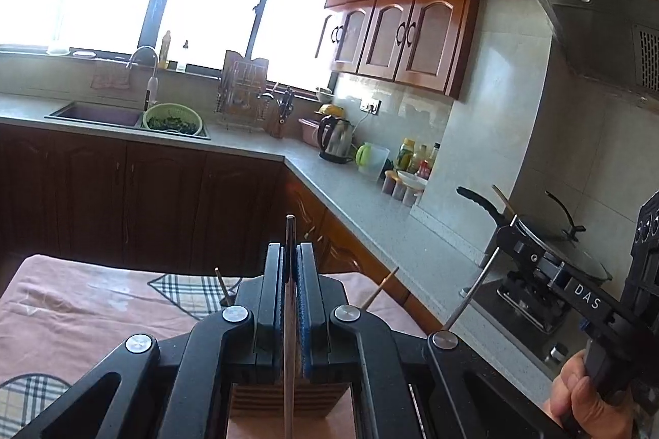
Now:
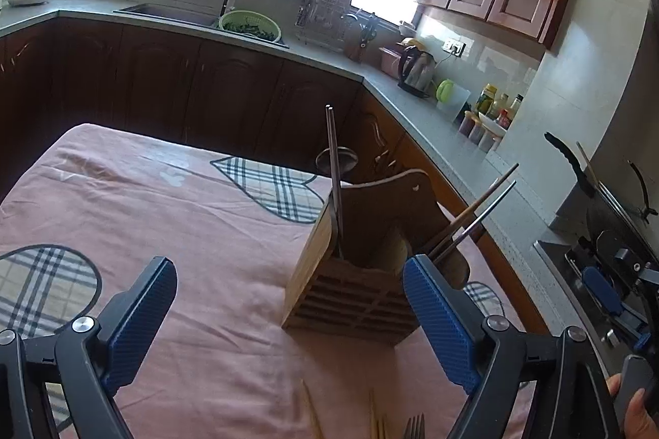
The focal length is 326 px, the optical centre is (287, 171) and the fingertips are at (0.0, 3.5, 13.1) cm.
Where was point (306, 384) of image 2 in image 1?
out of view
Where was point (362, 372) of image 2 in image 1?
out of view
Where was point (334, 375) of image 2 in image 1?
out of view
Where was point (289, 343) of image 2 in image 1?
[234, 428]
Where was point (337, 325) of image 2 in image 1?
[271, 410]
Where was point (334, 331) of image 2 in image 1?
[269, 415]
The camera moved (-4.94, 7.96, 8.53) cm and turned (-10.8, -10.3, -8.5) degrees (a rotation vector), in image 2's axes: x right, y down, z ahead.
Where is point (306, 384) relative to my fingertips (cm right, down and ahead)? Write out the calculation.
Same point in image 1: out of view, so can't triangulate
Depth ≈ 25.7 cm
Right of the camera ≈ 1.8 cm
Down from the camera ≈ 19.9 cm
From the fingertips = (right, down, depth) − fingertips = (1.8, 19.9, 25.7) − (0.0, 3.5, 13.1) = (1.8, 16.4, 12.6) cm
Is that point where the fingertips would close? no
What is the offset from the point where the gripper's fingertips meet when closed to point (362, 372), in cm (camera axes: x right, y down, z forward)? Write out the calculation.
Same point in image 1: out of view, so can't triangulate
Depth ≈ 28.1 cm
Right of the camera ≈ 7.6 cm
Down from the camera ≈ 20.5 cm
From the fingertips = (right, down, depth) − fingertips = (7.6, 20.5, 28.1) − (0.0, 3.5, 13.1) = (7.6, 17.0, 15.0) cm
Is that point where the fingertips would close? no
